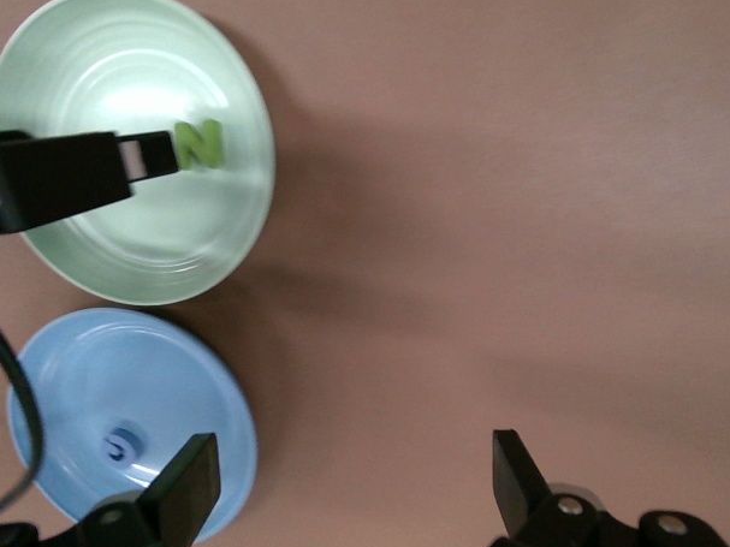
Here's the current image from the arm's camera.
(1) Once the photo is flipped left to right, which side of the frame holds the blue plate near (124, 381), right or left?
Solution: right
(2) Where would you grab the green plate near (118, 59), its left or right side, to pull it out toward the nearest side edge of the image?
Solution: left
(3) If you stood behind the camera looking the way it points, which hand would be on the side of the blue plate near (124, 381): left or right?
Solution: left
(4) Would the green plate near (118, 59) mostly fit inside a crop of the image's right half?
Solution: no
